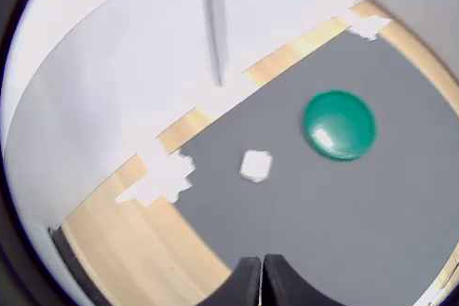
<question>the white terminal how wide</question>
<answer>around 1.1 inches</answer>
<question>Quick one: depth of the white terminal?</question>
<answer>around 9.9 inches</answer>
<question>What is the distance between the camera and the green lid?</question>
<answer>around 11.1 inches</answer>
